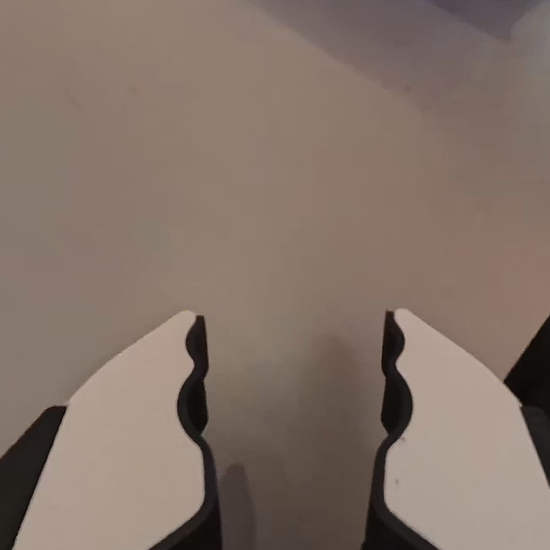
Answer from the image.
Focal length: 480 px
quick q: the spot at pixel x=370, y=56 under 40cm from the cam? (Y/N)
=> Y
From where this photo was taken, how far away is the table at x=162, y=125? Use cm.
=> 28.2cm
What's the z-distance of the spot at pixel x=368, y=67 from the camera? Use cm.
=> 30.9cm
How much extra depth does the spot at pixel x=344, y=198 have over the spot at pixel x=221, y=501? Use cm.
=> 8.1cm
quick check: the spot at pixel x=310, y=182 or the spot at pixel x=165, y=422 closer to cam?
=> The spot at pixel x=165, y=422
